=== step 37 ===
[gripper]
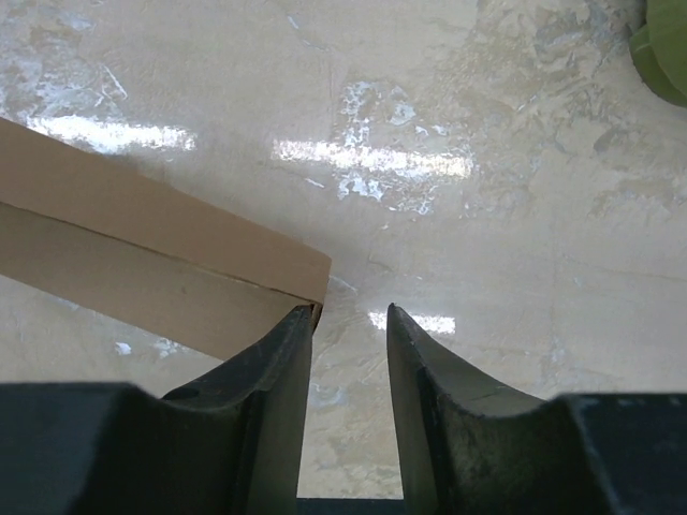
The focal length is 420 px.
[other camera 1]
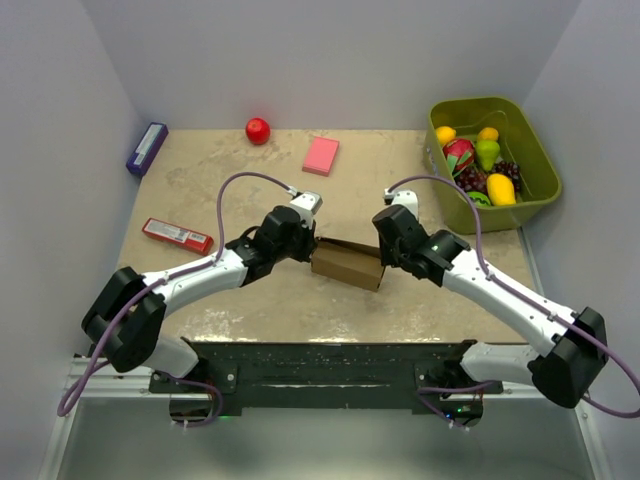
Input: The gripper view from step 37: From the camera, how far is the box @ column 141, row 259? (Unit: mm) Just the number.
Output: 178
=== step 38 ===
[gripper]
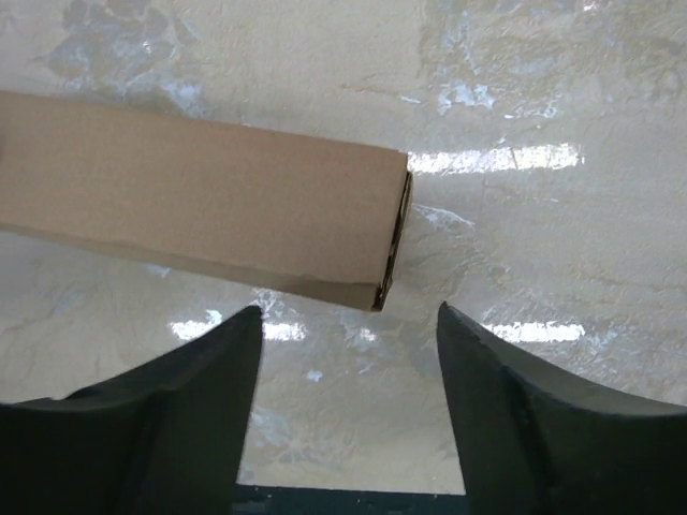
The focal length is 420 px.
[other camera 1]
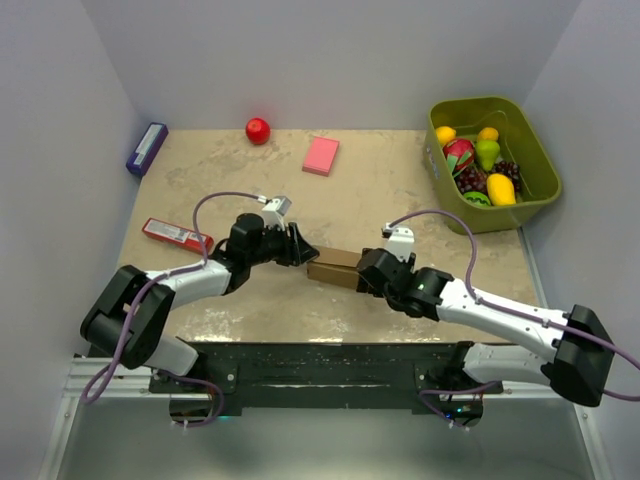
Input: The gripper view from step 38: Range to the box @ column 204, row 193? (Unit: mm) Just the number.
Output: 147
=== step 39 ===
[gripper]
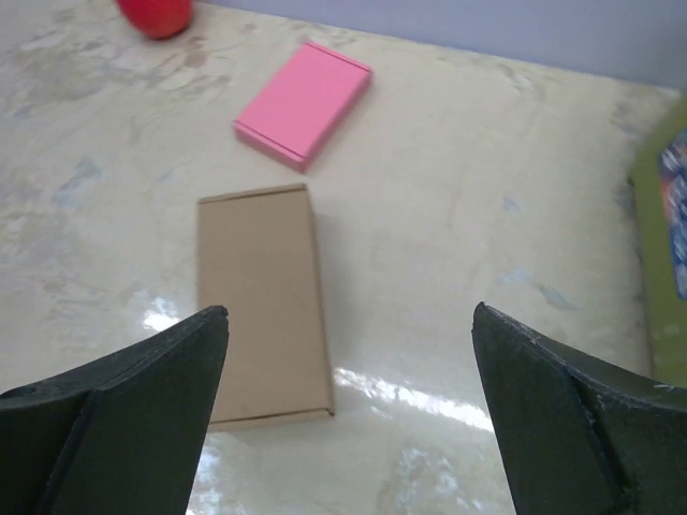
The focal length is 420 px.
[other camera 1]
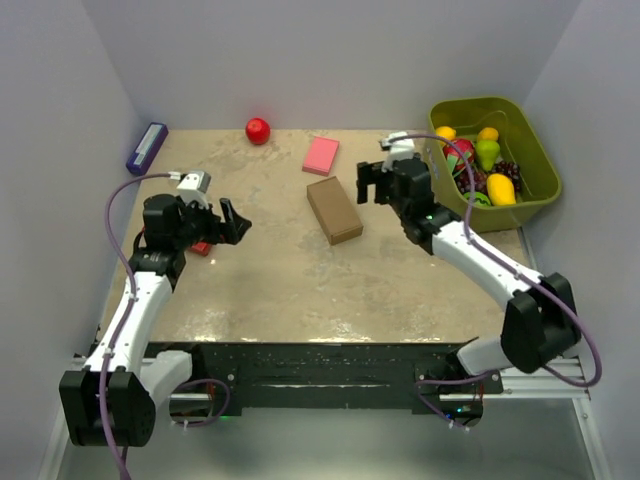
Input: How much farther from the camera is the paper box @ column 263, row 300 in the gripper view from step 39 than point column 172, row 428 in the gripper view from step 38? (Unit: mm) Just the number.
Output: 238
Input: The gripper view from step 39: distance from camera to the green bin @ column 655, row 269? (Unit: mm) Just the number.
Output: 326
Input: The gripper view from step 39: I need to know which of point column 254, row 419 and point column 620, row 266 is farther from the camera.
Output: point column 620, row 266
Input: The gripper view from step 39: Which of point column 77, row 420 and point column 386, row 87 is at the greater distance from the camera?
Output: point column 386, row 87
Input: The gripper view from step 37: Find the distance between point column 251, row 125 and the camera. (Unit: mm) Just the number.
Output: 266
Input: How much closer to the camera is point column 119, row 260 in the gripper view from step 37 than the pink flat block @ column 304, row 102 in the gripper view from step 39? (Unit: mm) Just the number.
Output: 231
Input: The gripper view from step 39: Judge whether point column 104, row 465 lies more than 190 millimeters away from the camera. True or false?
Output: False
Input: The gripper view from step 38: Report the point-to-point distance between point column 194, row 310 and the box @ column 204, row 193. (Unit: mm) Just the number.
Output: 130
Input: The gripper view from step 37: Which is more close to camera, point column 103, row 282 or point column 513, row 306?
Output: point column 103, row 282
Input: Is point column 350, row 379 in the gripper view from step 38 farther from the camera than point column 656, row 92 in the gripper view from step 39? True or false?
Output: False
